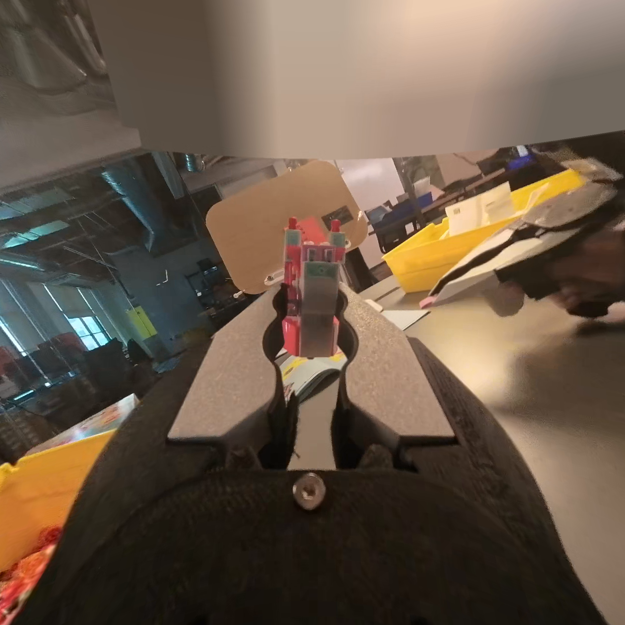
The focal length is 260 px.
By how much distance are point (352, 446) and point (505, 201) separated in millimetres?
518

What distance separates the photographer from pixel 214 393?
0.242 ft

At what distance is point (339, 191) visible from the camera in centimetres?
63.3

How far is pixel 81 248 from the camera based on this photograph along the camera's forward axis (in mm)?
4533

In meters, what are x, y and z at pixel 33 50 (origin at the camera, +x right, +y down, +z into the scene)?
(-1.904, -1.782, 1.786)

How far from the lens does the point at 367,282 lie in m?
3.288

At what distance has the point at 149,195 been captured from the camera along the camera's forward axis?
13.483ft

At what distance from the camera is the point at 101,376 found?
330.5cm

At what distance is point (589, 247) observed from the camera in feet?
0.712

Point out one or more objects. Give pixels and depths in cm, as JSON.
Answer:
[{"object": "grey table", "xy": [507, 389], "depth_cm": 22.8}]

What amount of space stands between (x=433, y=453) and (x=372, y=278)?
333.3 cm

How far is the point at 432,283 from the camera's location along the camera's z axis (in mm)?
545

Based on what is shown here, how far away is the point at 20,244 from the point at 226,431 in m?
5.735

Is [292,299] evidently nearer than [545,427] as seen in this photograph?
Yes

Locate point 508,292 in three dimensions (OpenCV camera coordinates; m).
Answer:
(0.186, -0.019, 0.248)

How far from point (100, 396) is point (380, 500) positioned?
488.3 centimetres

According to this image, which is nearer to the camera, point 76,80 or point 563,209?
point 563,209

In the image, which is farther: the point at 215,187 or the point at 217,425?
the point at 215,187
